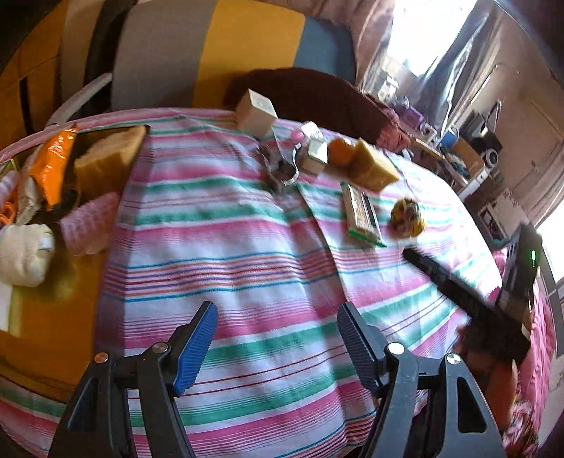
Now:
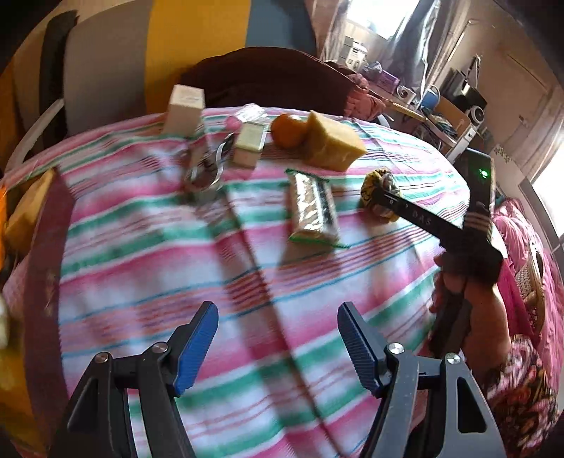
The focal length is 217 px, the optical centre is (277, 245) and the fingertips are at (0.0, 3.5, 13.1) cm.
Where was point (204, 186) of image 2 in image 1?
[284, 180]
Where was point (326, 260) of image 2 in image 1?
[369, 253]
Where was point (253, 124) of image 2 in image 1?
[316, 140]
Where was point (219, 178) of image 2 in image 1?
[296, 177]
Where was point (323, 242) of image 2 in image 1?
[369, 239]
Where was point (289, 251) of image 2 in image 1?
[346, 241]
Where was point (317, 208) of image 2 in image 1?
[366, 215]
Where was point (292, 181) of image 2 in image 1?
[345, 192]
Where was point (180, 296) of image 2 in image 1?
[267, 258]
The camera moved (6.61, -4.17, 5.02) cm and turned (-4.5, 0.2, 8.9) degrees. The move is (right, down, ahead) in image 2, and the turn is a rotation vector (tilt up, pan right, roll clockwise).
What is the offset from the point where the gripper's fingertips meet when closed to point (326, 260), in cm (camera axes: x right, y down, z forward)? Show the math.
Match in image 1: (369, 253)
Lens distortion: too large to triangulate
Depth ≈ 20.3 cm
Right of the camera = (x - centre x) · depth / focal length = (326 - 277) · 20.3 / 217 = 4.6 cm
Down from the camera = (y - centre y) · depth / focal length = (260 - 245) · 20.3 / 217 = 1.4 cm
From the fingertips = (right, down, depth) - fingertips = (4.6, 1.4, 20.3) - (0.0, 3.5, 13.1) = (4.6, -2.1, 7.2) cm
Between the fingers? no
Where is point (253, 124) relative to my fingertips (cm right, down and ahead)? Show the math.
Match in image 1: (316, 140)
Lens distortion: too large to triangulate
Depth ≈ 25.5 cm
Right of the camera ≈ -3.2 cm
Down from the camera ≈ -16.2 cm
From the fingertips = (right, down, depth) - fingertips = (-3.2, -16.2, 25.5) - (0.0, 3.5, 13.1) = (-3.2, -19.7, 12.4) cm
Between the fingers? no
